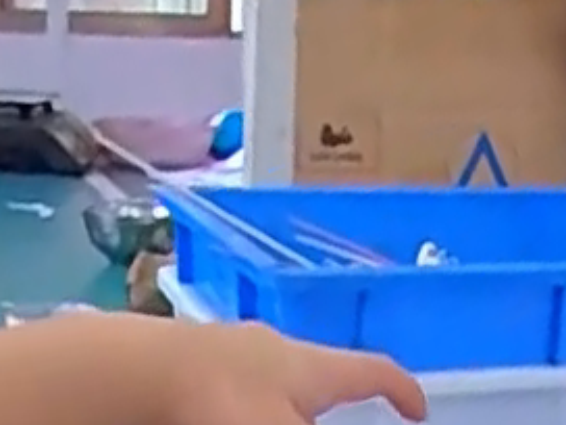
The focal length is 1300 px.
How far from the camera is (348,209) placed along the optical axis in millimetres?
1213

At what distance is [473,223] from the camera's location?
49.56 inches

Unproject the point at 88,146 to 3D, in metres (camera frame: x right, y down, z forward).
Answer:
(-0.386, -0.130, 2.601)

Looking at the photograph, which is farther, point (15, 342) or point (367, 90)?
point (367, 90)

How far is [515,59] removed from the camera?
1488mm

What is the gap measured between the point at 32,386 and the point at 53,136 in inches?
87.64

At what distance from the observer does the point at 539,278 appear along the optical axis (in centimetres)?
84.2

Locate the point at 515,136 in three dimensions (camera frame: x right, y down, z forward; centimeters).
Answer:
(27.6, -9.0, 153.8)

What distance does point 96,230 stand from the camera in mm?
1617

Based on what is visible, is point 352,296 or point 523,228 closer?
point 352,296

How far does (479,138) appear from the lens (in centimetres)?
154.9

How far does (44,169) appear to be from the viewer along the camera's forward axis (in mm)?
2700

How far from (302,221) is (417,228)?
130 mm

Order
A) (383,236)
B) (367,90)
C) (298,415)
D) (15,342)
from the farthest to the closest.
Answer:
(367,90) → (383,236) → (298,415) → (15,342)

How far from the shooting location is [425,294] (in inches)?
32.49

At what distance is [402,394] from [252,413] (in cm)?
10.6

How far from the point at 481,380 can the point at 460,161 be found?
0.753 metres

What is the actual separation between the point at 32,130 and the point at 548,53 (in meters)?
1.413

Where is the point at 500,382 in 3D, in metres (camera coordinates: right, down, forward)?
(0.145, 0.113, 0.858)

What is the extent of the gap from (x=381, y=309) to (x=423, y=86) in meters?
0.745

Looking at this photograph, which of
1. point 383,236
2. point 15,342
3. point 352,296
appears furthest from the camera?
point 383,236

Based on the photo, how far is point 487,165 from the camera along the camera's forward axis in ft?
5.144

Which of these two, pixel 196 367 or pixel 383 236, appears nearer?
pixel 196 367
